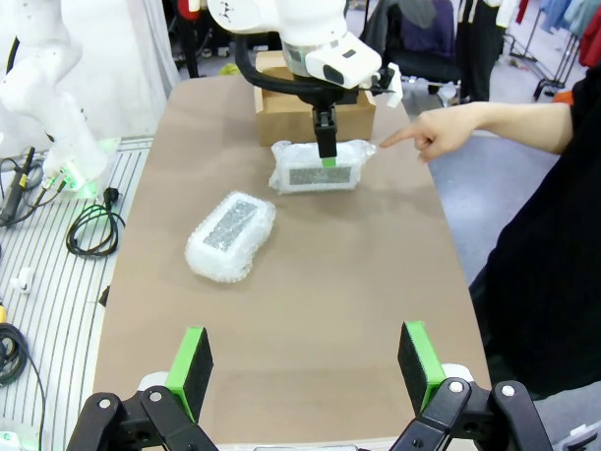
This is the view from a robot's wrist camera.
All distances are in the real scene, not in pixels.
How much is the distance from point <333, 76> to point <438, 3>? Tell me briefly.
That's roughly 217 cm.
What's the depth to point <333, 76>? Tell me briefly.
Estimated at 41 cm.
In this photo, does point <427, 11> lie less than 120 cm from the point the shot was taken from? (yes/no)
no
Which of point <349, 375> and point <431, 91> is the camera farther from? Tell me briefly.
Point <431, 91>, it's more distant.
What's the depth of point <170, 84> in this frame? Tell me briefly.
About 208 cm from the camera.
